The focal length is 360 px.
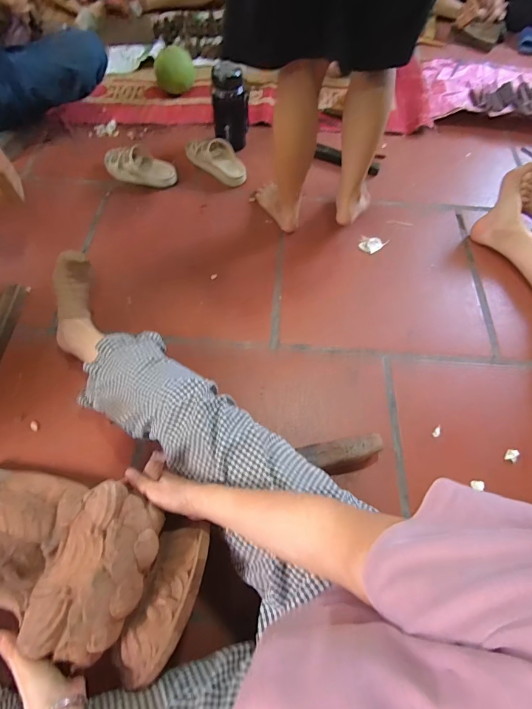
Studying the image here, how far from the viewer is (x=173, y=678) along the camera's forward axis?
17.15 inches

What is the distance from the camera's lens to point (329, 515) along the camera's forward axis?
1.167 feet

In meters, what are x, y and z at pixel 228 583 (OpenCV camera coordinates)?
(-0.066, 0.408, 0.638)

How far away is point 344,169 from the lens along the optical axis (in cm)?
83.4

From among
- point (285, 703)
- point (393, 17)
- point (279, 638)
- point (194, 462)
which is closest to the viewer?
point (285, 703)

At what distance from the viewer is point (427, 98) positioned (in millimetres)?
1239

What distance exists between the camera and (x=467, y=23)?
1.406m

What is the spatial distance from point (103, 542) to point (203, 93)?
1.419 metres

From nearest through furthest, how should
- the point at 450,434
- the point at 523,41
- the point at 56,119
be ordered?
the point at 450,434 → the point at 56,119 → the point at 523,41

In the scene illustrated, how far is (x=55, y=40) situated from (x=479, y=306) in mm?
1322

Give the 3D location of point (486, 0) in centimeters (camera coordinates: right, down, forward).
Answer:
(87.3, -140.2, 142.0)

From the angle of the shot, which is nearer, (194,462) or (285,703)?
(285,703)

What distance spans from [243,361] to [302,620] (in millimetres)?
522

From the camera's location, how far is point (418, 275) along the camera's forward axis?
923 mm

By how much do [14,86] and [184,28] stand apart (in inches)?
34.31

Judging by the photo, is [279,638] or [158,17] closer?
[279,638]

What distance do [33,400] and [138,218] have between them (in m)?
0.540

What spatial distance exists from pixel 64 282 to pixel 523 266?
1057mm

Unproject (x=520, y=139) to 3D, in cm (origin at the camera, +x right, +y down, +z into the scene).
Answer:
(82.7, -70.0, 116.7)

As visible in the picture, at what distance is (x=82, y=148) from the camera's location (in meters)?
1.147

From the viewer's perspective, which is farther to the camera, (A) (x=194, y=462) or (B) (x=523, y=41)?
(B) (x=523, y=41)

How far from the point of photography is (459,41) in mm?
1436

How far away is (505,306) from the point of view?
0.877 metres
